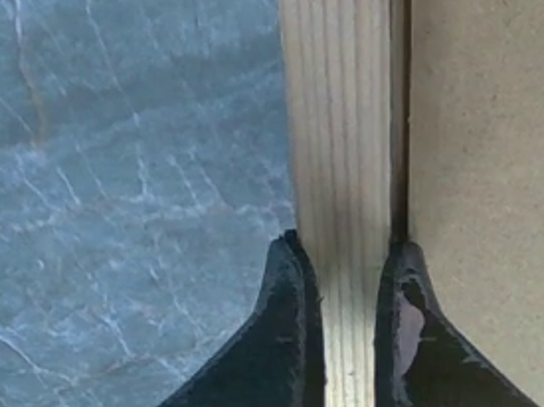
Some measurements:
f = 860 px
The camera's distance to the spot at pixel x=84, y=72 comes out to 14.8 centimeters.
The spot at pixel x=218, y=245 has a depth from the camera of 16.8 centimeters.
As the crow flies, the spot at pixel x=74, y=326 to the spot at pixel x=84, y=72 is 6.3 centimeters.
